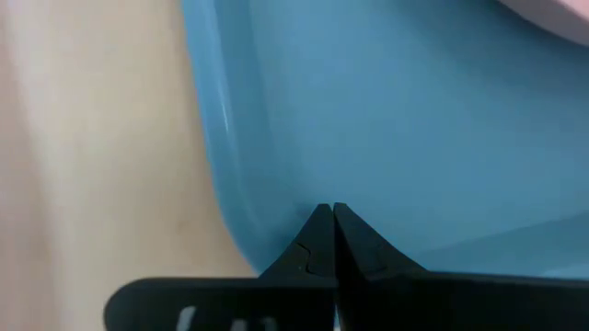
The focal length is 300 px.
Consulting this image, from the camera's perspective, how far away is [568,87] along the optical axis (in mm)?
125

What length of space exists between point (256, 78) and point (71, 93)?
0.213ft

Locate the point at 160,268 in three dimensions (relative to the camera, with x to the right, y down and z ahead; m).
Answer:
(-0.050, 0.037, 0.109)

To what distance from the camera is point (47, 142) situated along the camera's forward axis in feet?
0.34

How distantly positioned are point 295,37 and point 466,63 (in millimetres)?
71

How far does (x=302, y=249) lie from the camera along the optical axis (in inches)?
2.75

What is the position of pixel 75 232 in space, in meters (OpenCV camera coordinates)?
(-0.078, 0.023, 0.104)

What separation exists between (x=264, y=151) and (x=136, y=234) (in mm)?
56

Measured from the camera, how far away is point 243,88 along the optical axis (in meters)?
0.11

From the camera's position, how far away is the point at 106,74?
10.5cm

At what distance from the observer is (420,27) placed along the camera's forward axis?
0.12 meters

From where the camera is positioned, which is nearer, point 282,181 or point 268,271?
point 268,271

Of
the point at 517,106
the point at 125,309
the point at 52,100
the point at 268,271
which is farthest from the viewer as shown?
the point at 517,106

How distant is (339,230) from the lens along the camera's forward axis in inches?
3.32

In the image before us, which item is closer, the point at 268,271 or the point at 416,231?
the point at 268,271

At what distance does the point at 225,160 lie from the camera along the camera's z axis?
111 mm

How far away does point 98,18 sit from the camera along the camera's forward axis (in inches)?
4.11

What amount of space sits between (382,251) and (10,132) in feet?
0.41

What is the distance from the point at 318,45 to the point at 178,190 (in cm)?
7.6

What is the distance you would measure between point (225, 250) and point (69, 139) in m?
0.07

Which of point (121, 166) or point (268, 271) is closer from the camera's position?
point (268, 271)

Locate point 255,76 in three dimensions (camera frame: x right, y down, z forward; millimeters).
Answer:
(-15, -34, 112)

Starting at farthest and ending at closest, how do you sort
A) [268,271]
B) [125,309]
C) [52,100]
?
[52,100] → [268,271] → [125,309]
